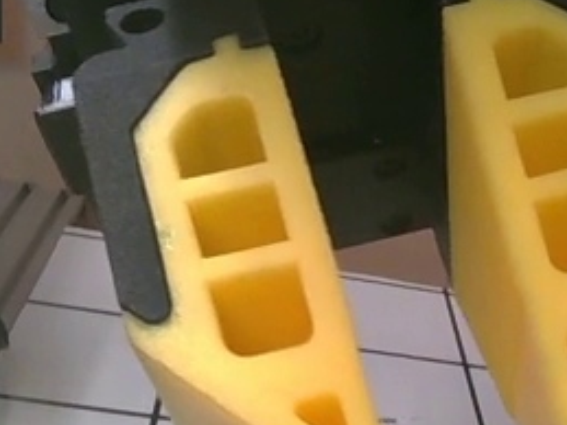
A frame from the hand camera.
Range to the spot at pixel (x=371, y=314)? Approx. 63.3 cm
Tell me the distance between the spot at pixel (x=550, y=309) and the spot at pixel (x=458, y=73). Approx. 3.5 cm
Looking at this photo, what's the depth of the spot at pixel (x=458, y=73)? Approx. 11.6 cm
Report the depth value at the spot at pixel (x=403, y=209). Approx. 16.4 cm
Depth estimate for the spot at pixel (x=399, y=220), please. Approx. 16.5 cm
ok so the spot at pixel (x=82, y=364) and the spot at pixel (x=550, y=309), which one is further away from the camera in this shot The spot at pixel (x=82, y=364)
